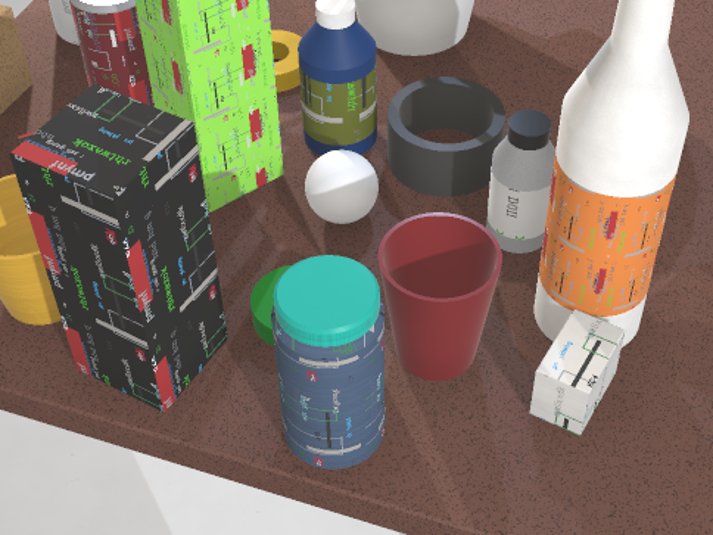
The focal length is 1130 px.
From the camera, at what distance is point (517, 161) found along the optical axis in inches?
31.49

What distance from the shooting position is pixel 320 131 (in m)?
0.92

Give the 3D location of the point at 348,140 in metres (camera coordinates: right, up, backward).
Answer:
(-0.007, 0.104, -0.922)

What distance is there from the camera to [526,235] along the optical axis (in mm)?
843

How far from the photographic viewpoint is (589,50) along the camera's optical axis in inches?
40.63

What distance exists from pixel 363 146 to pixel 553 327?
24.3 cm

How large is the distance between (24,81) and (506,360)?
506 mm

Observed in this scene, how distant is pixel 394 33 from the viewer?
1.01 metres

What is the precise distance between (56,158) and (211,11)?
0.19 meters

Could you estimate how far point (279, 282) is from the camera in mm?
653

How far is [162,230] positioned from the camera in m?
0.67

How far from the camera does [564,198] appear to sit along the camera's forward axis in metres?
0.71

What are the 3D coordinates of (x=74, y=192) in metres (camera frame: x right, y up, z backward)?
(-0.158, 0.042, -0.634)

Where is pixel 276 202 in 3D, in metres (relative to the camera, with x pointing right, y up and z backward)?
(-0.064, 0.052, -0.901)

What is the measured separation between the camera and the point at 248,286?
0.84m
